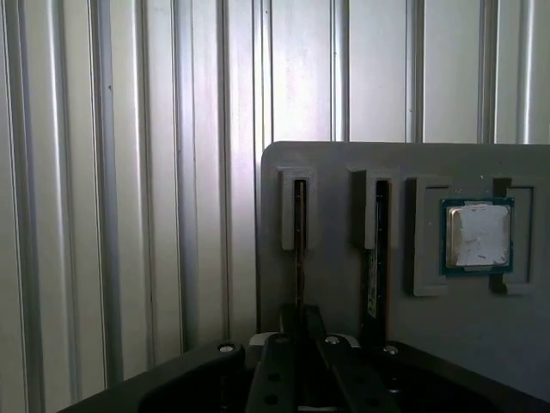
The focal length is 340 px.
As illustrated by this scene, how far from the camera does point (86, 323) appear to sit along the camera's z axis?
0.564 ft

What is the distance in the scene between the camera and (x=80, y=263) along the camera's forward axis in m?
0.170

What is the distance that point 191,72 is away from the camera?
16.8 centimetres

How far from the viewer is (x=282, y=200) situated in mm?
158

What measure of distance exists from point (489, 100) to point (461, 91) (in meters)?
0.016

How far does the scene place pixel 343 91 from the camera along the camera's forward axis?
0.171 meters

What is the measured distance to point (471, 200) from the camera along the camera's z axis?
6.30 inches

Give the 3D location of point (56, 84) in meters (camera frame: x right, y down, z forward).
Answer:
(-0.107, -0.062, 0.164)

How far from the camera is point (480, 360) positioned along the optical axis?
176 mm

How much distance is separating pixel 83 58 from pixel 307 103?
11.2 centimetres

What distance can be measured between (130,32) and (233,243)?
11.5 centimetres

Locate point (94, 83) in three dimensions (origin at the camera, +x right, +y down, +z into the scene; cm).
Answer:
(-8.9, -6.3, 16.6)

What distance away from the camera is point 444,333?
173mm

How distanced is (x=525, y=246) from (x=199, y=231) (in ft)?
0.529

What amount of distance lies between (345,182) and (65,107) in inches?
5.60

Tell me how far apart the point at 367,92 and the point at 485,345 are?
14.5 cm

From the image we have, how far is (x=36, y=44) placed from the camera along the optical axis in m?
0.163

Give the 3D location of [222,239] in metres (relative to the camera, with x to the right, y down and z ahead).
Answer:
(-0.027, 0.015, 0.173)
